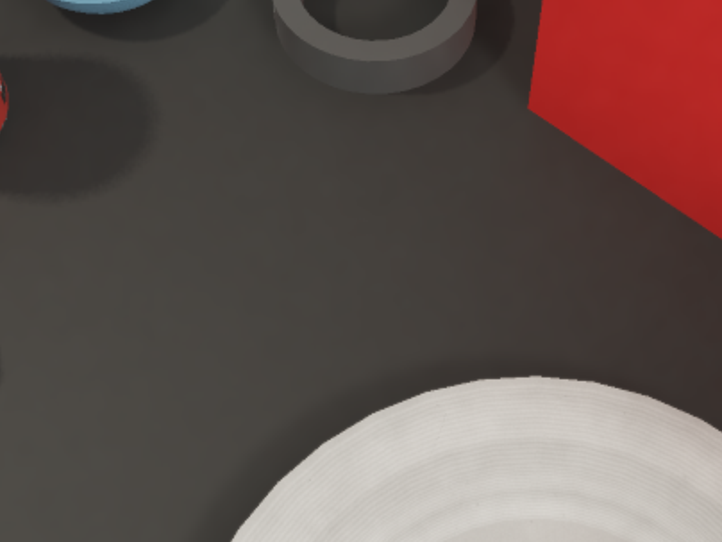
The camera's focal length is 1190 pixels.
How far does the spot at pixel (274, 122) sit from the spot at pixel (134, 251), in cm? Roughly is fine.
About 9 centimetres apart.
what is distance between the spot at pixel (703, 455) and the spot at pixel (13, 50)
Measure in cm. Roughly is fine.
approx 38 centimetres
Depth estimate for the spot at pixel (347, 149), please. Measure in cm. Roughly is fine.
Approximately 57 centimetres.
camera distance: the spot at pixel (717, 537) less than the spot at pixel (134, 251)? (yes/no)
Yes.
